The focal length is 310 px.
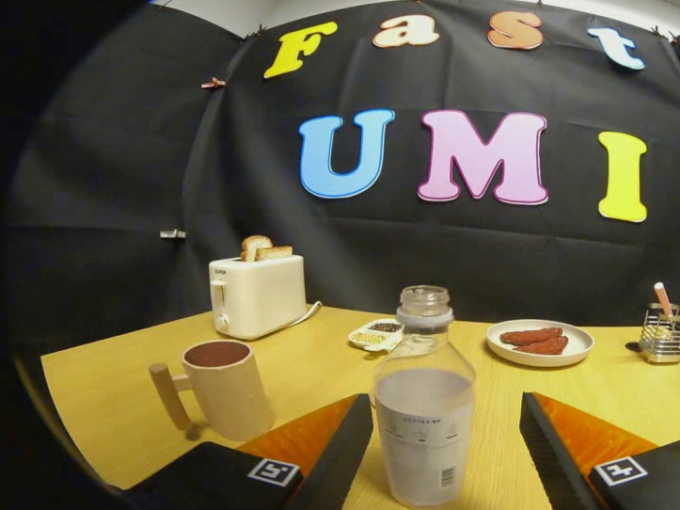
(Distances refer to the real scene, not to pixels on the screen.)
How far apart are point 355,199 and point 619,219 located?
2.417ft

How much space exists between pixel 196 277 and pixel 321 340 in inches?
33.76

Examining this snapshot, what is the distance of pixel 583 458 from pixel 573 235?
0.764m

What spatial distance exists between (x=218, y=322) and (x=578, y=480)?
0.627m

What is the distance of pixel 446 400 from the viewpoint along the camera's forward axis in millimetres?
130

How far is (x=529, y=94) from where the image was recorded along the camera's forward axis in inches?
25.34

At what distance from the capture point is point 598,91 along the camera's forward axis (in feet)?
1.786

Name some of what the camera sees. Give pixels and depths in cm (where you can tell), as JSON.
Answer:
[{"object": "plate", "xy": [540, 343], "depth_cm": 42.4}, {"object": "white toaster", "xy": [258, 294], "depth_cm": 58.4}, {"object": "clear bottle", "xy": [424, 401]}, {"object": "beige cup", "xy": [224, 389], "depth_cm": 22.8}, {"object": "wire holder", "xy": [665, 332]}]

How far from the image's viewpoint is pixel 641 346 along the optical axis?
31.1 centimetres

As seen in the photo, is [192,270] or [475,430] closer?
[475,430]

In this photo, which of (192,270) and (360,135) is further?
(192,270)

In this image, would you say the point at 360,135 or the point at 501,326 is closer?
the point at 501,326

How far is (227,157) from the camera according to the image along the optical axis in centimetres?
111.9

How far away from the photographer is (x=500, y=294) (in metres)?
0.701

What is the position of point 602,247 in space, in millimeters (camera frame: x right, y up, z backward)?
(654, 32, -576)

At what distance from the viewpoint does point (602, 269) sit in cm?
57.7

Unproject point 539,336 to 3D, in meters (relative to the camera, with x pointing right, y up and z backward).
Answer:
(0.352, -0.173, -0.456)

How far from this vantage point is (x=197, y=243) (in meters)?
1.191
